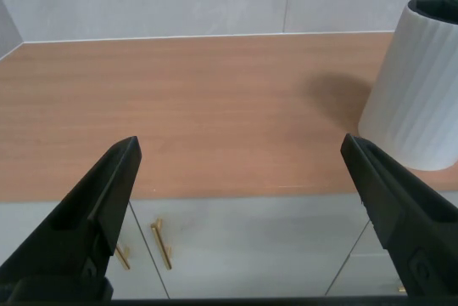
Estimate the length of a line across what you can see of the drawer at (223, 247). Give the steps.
Real span ≈ 39.8 cm
Edges: (150, 250), (352, 244)
Span in pixels = √((352 − 150)² + (250 − 244)²) = 202 px
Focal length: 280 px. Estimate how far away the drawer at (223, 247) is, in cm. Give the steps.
Depth = focal length × real span ÷ span in pixels = 280 × 39.8 ÷ 202 = 55.2 cm
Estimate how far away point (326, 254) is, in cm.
57.4
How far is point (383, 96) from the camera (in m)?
0.396
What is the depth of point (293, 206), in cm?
44.2
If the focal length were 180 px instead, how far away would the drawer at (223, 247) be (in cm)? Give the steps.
Depth = focal length × real span ÷ span in pixels = 180 × 39.8 ÷ 202 = 35.5 cm
